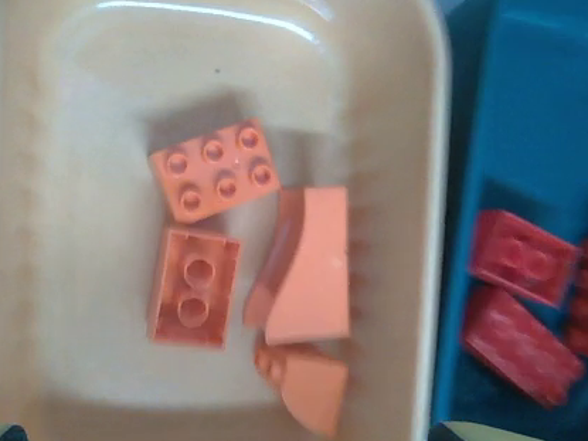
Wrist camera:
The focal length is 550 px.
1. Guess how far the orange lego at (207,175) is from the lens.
That's 22.9 centimetres.
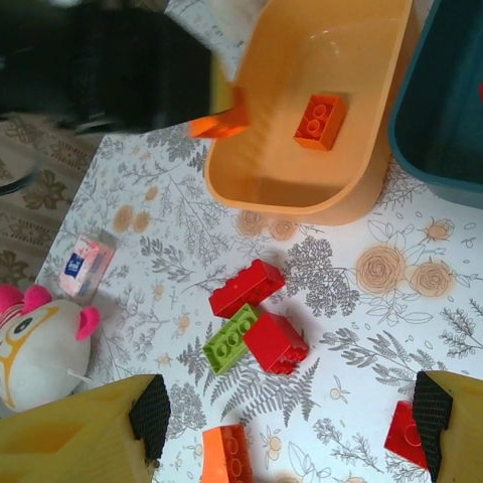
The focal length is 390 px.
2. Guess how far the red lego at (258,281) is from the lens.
That's 33.8 centimetres.
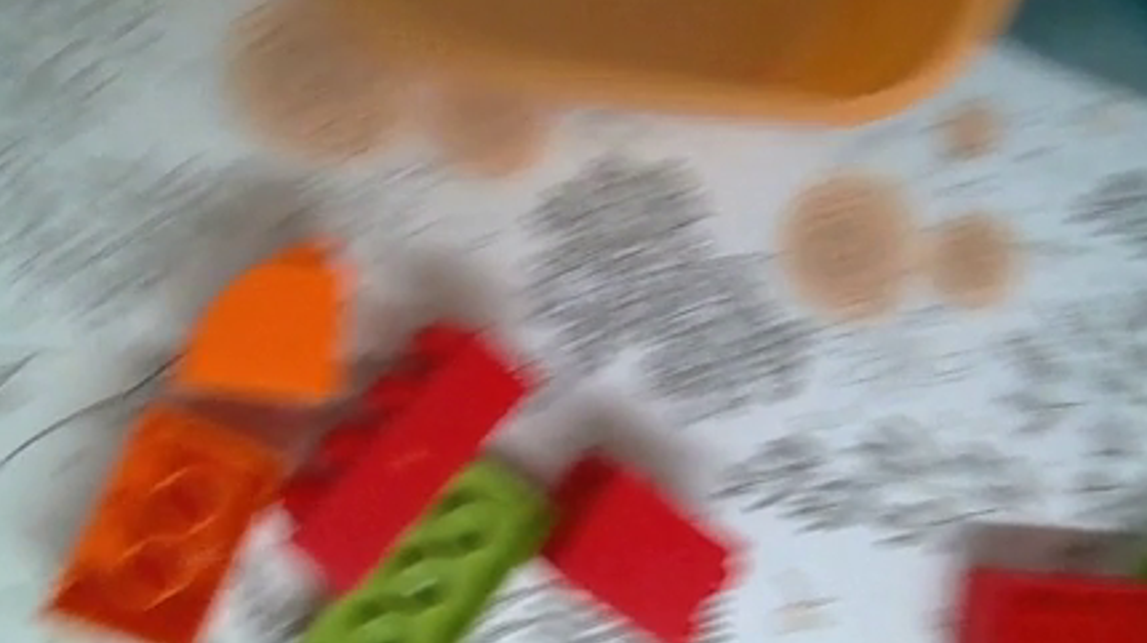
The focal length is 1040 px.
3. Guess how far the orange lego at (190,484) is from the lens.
That's 22.1 centimetres.
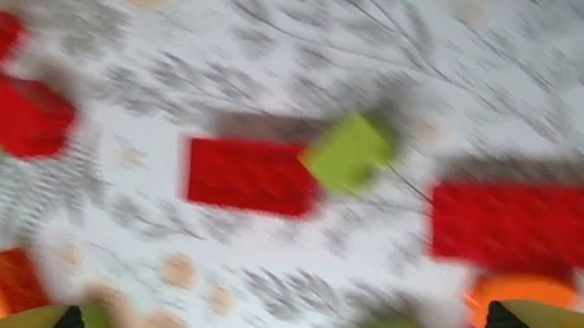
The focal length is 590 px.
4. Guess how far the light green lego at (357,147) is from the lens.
That's 23.8 centimetres.
